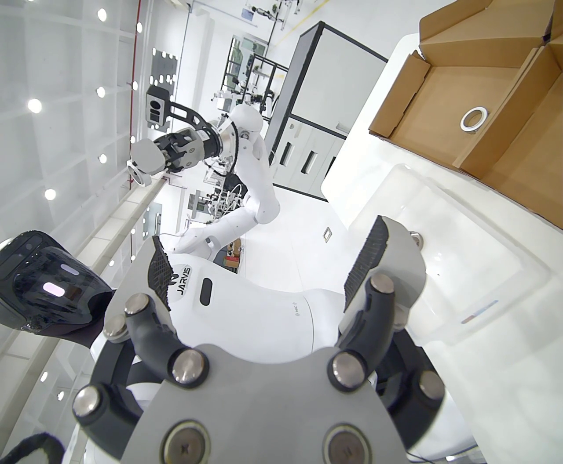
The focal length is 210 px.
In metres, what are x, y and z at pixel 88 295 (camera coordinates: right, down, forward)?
(-0.374, 0.145, 0.426)

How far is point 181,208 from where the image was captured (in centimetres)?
570.1

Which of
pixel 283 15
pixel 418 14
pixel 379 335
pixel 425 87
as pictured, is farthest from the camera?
pixel 283 15

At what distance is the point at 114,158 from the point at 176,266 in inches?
231.72

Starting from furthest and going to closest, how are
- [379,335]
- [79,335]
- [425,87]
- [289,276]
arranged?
[289,276] > [425,87] > [79,335] > [379,335]

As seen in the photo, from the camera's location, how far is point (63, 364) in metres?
3.69

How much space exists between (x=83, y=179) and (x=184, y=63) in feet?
10.83

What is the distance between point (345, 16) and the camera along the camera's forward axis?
8.633 feet

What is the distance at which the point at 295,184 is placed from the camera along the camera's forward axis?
110.8 centimetres

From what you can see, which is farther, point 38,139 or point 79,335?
point 38,139

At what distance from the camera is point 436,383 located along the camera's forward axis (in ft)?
0.20

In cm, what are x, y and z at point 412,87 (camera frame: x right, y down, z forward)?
(38.3, -37.0, 53.1)

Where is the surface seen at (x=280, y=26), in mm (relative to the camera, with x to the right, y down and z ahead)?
(217, -4066, 4090)

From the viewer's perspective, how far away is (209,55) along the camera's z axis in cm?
448.5

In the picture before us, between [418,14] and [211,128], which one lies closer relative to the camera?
[211,128]

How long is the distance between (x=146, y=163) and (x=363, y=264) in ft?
1.20

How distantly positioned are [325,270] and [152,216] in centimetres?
521.7

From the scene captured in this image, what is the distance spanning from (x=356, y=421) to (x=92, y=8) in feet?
18.49

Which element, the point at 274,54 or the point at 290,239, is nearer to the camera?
the point at 290,239

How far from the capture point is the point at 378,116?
0.58 metres

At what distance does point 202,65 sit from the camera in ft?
15.07

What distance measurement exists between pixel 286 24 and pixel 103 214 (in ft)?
18.93

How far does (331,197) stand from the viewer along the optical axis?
0.88m
